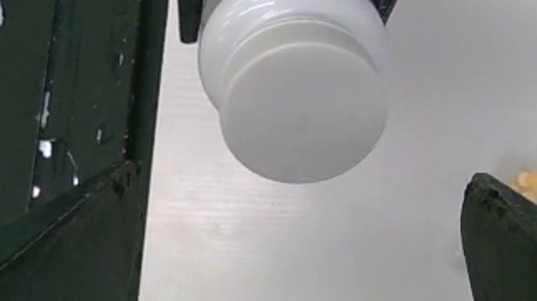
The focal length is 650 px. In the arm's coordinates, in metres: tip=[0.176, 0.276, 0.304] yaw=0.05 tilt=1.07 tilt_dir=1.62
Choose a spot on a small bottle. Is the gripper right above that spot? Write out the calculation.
Small bottle: at (291, 60)
Where the gripper would land: (298, 187)
Error right in the picture: about -0.002 m
Error up in the picture: about 0.025 m
Picture right, in the arm's axes = (cos(yaw), sin(yaw)) = (cos(0.05), sin(0.05)) = (0.999, 0.050)
Picture up, in the arm's axes = (-sin(yaw), cos(yaw)) = (-0.050, 0.999)
Move = error right * picture right + error up * picture up = -0.002 * (0.999, 0.050) + 0.025 * (-0.050, 0.999) = (-0.003, 0.025) m
Goal = tip + move = (0.176, 0.276) + (-0.003, 0.025) = (0.173, 0.301) m
Distance to move = sqrt((-0.003)^2 + 0.025^2) = 0.025 m
Lined up (within 0.02 m)? 0.025 >= 0.02, so no
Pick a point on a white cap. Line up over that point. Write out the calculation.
White cap: at (301, 93)
Where the gripper would land: (298, 187)
Error right in the picture: about 0.000 m
Error up in the picture: about 0.019 m
Picture right, in the arm's axes = (cos(yaw), sin(yaw)) = (cos(0.05), sin(0.05)) = (0.999, 0.050)
Picture up, in the arm's axes = (-sin(yaw), cos(yaw)) = (-0.050, 0.999)
Move = error right * picture right + error up * picture up = 0.000 * (0.999, 0.050) + 0.019 * (-0.050, 0.999) = (-0.001, 0.019) m
Goal = tip + move = (0.176, 0.276) + (-0.001, 0.019) = (0.175, 0.295) m
Distance to move = sqrt((-0.001)^2 + 0.019^2) = 0.019 m
Lined up before moving (within 0.02 m)? 0.019 < 0.02, so yes
